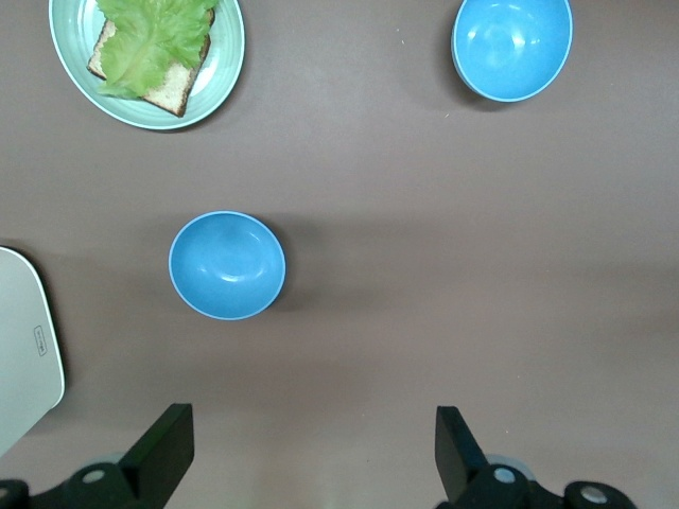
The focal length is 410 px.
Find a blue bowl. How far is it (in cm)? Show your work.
Position in the image: (227, 259)
Edge pixels: (169, 265), (284, 265)
Apparent size = 284 - 169 = 115 px
Physical size ≈ 13.4 cm
Distance from the camera = focal length × physical size / apparent size = 410 × 13.4 / 115 = 47.8 cm
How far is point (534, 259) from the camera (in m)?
0.572
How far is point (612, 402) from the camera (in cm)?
64.9
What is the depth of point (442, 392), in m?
0.617
